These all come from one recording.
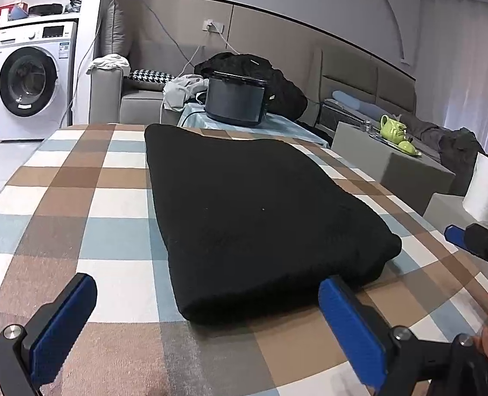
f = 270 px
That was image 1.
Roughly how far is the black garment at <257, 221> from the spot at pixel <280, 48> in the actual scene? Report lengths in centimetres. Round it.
312
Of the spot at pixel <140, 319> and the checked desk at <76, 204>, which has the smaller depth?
spot at pixel <140, 319>
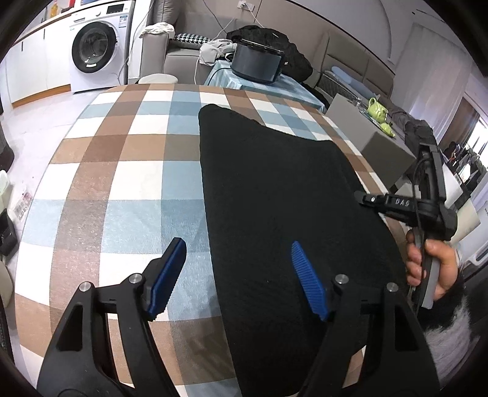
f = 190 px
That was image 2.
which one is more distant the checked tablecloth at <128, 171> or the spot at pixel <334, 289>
checked tablecloth at <128, 171>
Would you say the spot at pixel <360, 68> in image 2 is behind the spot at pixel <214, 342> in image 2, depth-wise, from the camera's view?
Yes
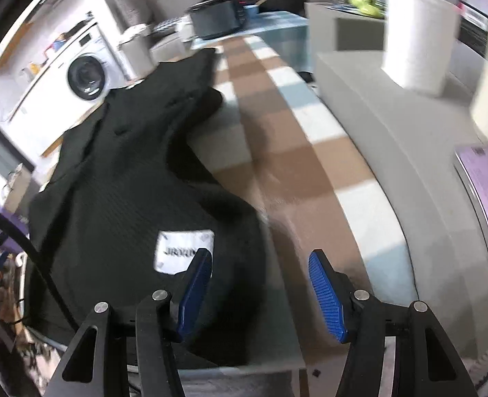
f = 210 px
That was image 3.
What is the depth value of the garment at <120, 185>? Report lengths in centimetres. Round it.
27
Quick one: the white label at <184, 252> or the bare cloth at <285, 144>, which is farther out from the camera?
bare cloth
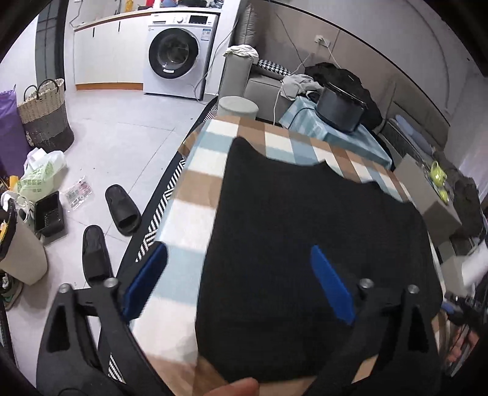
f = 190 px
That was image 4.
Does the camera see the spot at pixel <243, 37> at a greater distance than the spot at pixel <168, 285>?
Yes
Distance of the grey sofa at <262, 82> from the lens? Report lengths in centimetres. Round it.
138
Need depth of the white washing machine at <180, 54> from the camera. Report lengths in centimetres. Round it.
149
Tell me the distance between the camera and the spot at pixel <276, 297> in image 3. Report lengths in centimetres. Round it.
15
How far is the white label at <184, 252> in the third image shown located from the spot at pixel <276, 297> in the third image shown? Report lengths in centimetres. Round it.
10
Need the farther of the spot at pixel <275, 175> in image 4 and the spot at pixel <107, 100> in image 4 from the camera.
spot at pixel <107, 100> in image 4
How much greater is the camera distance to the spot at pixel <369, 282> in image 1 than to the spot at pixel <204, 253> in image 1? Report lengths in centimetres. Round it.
6
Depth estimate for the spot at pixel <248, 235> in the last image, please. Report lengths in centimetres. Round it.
23
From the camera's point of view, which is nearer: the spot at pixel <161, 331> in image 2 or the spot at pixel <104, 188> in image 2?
spot at pixel <161, 331> in image 2
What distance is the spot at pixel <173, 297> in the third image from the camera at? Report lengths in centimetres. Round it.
8
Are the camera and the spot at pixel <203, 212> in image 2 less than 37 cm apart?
Yes
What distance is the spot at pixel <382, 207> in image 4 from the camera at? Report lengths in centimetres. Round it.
35
